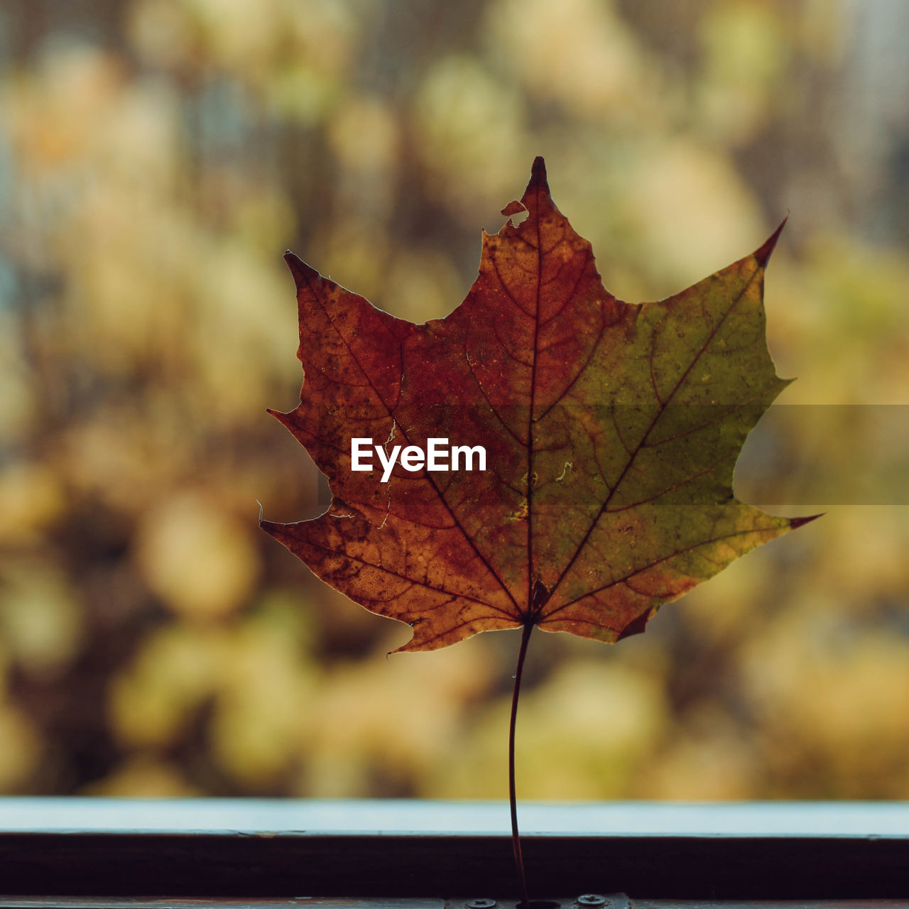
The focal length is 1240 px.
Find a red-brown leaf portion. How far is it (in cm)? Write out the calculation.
Location: (545, 431)
Opposite edges: (262, 525), (785, 383)
Span in the image = √((785 − 262)² + (525 − 383)²) = 542 px
True span ≈ 12.0 cm
Depth = focal length × true span ÷ span in the image = 1240 × 12.0 ÷ 542 = 27.5 cm
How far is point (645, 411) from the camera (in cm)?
27.3
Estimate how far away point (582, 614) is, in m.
0.279
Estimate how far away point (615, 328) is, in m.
0.272
